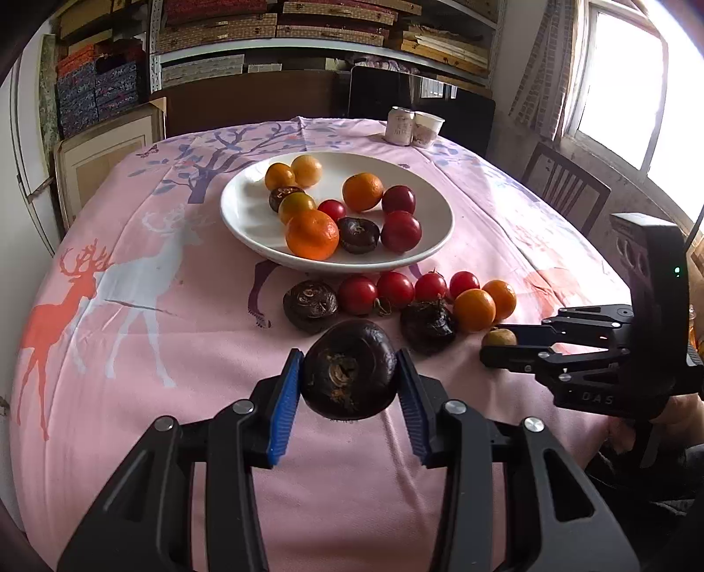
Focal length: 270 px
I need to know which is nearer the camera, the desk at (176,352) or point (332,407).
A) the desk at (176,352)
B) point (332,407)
B
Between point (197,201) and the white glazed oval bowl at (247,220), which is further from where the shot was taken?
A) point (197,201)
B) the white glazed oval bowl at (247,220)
A
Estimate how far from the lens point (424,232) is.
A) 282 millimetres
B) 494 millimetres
A
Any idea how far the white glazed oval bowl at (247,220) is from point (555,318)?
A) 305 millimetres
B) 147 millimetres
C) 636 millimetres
A
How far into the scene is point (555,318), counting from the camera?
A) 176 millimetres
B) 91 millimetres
A
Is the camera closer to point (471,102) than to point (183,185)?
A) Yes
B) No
B
